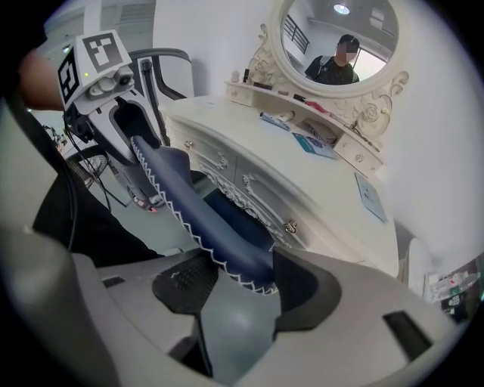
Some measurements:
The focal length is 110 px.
Camera distance of the point at (x=180, y=137)?
[1] 14.8 inches [2] 4.5 inches [3] 2.5 inches [4] 8.2 inches

[1] 14.8 inches

I want to know how far the point at (x=297, y=218) is from the camera.
[1] 9.0 inches [2] 4.3 inches

[1] 9.0 inches

How far off is the point at (x=180, y=137) from the point at (x=284, y=155)?
[1] 15.1 inches [2] 28.1 inches

[1] 15.1 inches

Depth estimate for the point at (x=346, y=152), please.
[1] 45.9 inches [2] 11.5 inches [3] 23.0 inches

[2] 11.5 inches

I need to know which of the point at (x=327, y=203) and the point at (x=284, y=137) is farther from the camera.
[1] the point at (x=284, y=137) [2] the point at (x=327, y=203)

[1] the point at (x=284, y=137)

How far back from the lens is the point at (x=284, y=155)?
[1] 4.7 inches [2] 9.5 inches

[2] 9.5 inches

What distance is the point at (x=310, y=194) from the camera at?
[1] 14.9 inches [2] 7.4 inches

[2] 7.4 inches

Between the point at (x=297, y=218) and the point at (x=327, y=203), how far is it?
[1] 1.6 inches [2] 1.0 inches [3] 2.7 inches [4] 4.7 inches

[3] 2.7 inches

